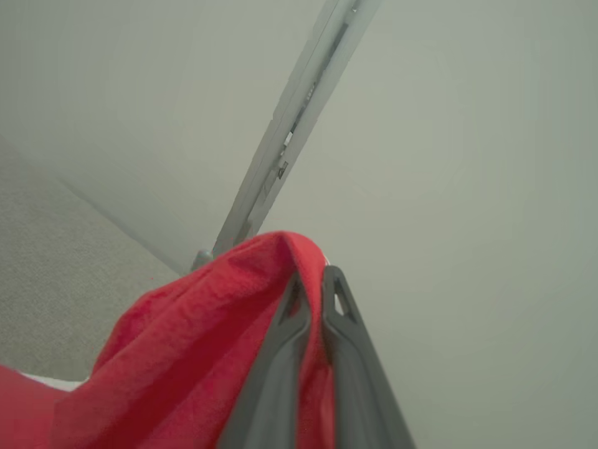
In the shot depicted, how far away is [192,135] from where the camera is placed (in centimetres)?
63.6

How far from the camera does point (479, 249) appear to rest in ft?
1.486

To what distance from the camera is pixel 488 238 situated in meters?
0.446

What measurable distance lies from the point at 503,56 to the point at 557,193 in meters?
0.200

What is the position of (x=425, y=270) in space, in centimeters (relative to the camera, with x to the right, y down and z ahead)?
(20.8, 7.5, 49.2)

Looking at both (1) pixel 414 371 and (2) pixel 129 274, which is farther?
(1) pixel 414 371

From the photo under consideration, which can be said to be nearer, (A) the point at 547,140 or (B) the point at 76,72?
(A) the point at 547,140

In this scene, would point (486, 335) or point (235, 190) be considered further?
point (235, 190)

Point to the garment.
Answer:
(195, 349)

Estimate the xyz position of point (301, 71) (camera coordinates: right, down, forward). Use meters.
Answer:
(0.006, -0.251, 0.524)

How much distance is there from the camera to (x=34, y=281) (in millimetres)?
287

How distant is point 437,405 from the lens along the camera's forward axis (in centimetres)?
51.4

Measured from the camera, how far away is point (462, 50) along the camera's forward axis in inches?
16.92

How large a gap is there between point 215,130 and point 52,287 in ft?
1.330

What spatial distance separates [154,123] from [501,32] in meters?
0.630

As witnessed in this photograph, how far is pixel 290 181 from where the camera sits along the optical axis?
0.576 metres

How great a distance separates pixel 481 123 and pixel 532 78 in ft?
0.256

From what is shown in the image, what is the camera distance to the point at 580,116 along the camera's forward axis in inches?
14.94
